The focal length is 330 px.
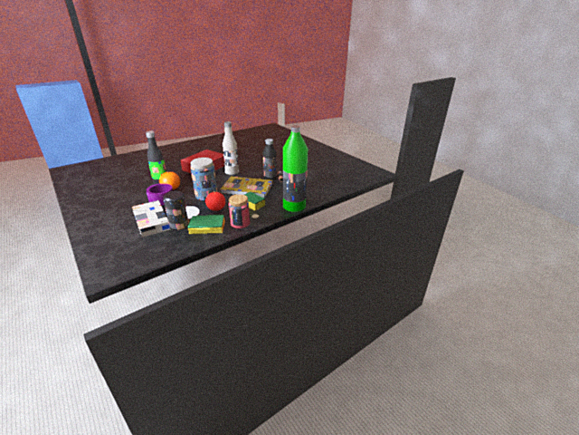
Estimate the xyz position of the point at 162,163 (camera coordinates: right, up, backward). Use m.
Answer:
(-0.528, 0.224, -1.367)

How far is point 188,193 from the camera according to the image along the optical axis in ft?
4.476

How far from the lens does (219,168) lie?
1.577 meters

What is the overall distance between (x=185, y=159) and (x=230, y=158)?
221mm

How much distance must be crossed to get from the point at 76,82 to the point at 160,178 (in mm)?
1569

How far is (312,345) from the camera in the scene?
3.820 feet

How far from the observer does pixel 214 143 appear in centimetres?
187.1

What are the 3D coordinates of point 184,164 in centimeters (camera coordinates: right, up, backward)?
(-49.0, 24.6, -152.9)

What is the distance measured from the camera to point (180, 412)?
88.1cm

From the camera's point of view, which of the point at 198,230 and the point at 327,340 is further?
the point at 327,340

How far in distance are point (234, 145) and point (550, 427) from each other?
5.345 ft

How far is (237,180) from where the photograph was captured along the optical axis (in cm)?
143.1

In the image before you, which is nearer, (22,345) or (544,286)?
(22,345)

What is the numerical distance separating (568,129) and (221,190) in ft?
7.869

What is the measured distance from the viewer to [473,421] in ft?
3.961

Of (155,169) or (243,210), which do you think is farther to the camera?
(155,169)

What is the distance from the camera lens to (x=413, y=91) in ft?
6.838

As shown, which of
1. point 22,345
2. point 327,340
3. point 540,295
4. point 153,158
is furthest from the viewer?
point 540,295

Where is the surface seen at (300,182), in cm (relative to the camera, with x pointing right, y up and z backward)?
(4.1, 12.6, -118.8)

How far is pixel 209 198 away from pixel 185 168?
1.346ft

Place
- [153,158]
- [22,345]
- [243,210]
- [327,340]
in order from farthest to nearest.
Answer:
[22,345] > [153,158] > [327,340] > [243,210]

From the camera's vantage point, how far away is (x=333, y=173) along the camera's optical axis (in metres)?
1.540

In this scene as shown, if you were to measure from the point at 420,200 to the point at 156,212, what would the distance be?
3.090ft
